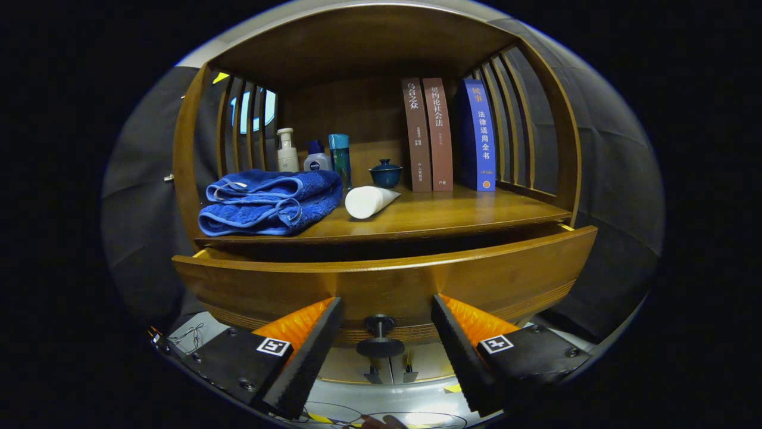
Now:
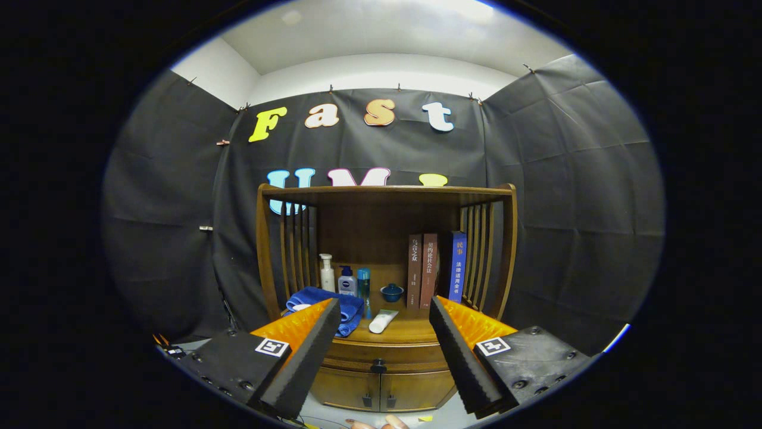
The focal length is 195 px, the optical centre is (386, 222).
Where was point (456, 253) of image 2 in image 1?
[474, 100]
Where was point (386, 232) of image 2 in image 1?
[370, 102]
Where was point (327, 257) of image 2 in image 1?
[286, 131]
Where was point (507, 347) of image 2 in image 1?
on the gripper
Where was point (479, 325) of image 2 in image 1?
on the gripper
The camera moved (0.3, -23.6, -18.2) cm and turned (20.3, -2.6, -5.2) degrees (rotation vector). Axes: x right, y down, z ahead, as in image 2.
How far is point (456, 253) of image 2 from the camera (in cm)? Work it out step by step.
Match in image 1: (474, 100)
Lens distortion: too large to triangulate
Estimated depth ≈ 51.0 cm
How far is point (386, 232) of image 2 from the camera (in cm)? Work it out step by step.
Match in image 1: (370, 102)
Lens distortion: too large to triangulate
Estimated depth ≈ 70.3 cm
